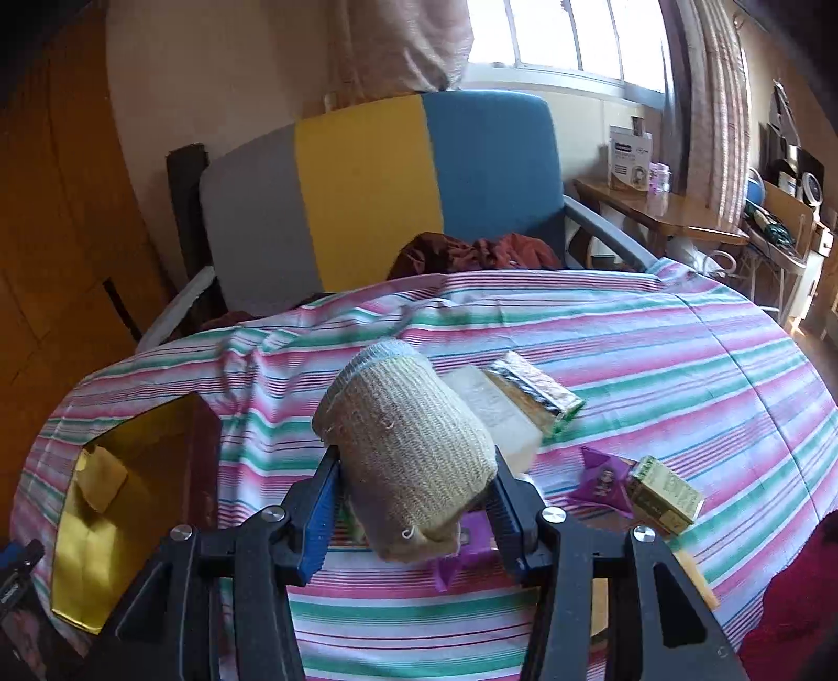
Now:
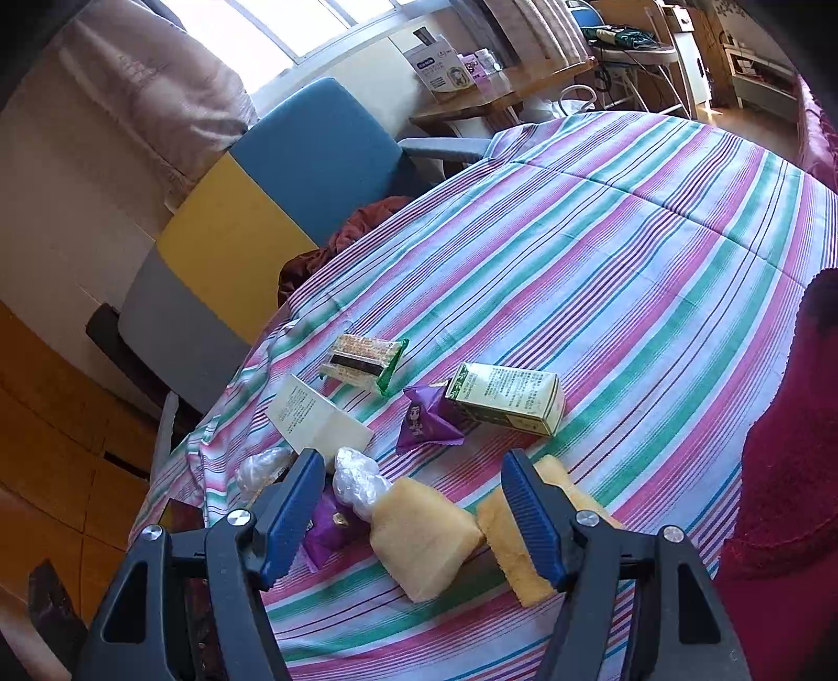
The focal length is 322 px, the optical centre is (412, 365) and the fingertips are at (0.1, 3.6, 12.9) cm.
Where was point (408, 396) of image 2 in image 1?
[582, 453]
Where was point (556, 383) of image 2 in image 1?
[699, 502]
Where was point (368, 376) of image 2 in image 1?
[545, 413]
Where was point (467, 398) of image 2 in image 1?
[651, 485]
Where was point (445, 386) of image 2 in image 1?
[630, 466]
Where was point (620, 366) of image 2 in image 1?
[720, 508]
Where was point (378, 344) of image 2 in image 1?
[560, 389]
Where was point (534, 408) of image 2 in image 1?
[691, 514]
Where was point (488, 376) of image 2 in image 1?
[666, 476]
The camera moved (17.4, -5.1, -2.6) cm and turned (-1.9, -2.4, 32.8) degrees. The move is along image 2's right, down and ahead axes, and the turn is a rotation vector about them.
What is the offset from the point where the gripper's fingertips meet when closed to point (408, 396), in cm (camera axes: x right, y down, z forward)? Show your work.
In image 1: (582, 453)
Lens distortion: too large to triangulate
Depth ≈ 25.9 cm
Right of the camera = (x - centre x) · depth / focal length = (408 - 412) · 25.9 / 322 = -0.3 cm
Down from the camera = (y - centre y) · depth / focal length = (396 - 365) · 25.9 / 322 = 2.5 cm
From the fingertips = (right, down, depth) - fingertips = (-0.3, 2.5, 25.9) - (0.1, 3.6, 12.9) = (-0.4, -1.1, 13.0) cm
Between the fingers? no
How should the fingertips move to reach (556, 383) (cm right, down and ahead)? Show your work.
In image 1: (699, 502)
Lens distortion: too large to triangulate
Depth ≈ 17.5 cm
Right of the camera ≈ 8.5 cm
Down from the camera ≈ 1.1 cm
From the fingertips = (right, down, depth) - fingertips = (8.5, 1.1, 17.5) - (0.1, 3.6, 12.9) = (8.4, -2.5, 4.6) cm
Between the fingers? no
